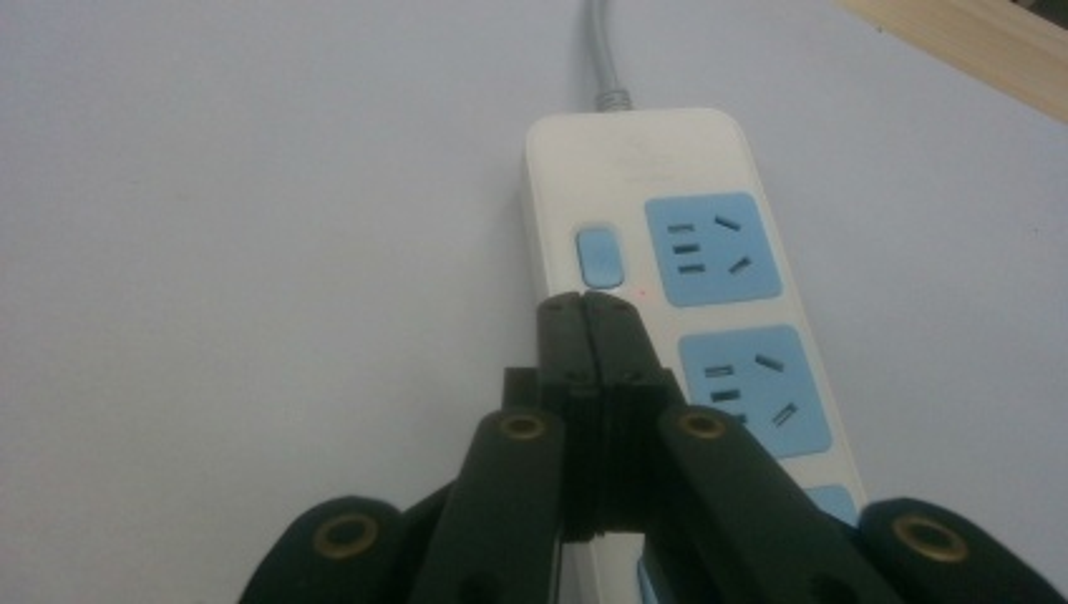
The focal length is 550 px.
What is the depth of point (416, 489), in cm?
15.2
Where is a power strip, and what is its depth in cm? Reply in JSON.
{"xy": [651, 225], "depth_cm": 15.6}
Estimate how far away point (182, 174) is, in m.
0.181
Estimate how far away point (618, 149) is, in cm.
16.6
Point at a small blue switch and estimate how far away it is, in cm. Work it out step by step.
Pixel: (598, 245)
Edge pixels: (579, 262), (619, 254)
Size in the image = √((619 − 579)² + (262 − 254)²) = 41 px
Physical size ≈ 1.1 cm
Depth = focal length × physical size / size in the image = 550 × 1.1 / 41 = 14.8 cm
